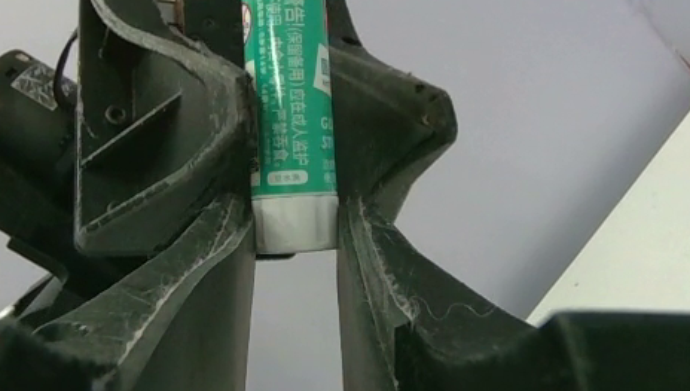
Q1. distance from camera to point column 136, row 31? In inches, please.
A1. 7

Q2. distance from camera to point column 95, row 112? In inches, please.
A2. 7

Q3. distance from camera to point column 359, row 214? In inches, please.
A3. 5

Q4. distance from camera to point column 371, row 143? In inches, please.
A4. 7

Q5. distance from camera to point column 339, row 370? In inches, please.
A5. 29

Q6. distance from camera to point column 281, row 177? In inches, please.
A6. 5

